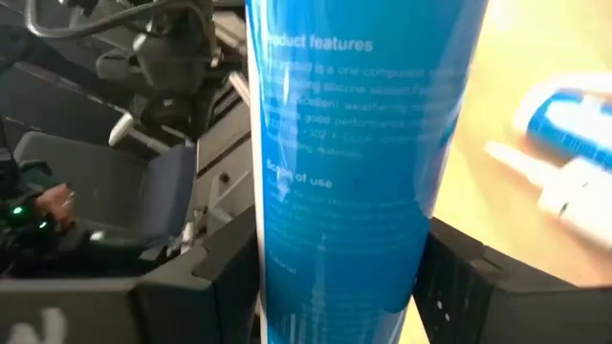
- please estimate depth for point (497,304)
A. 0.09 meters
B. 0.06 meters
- B. 0.06 meters
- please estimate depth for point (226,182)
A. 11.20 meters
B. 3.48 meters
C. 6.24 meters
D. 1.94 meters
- D. 1.94 meters
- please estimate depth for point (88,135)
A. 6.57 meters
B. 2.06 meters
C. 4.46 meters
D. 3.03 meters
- B. 2.06 meters
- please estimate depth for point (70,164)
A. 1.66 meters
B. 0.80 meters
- A. 1.66 meters
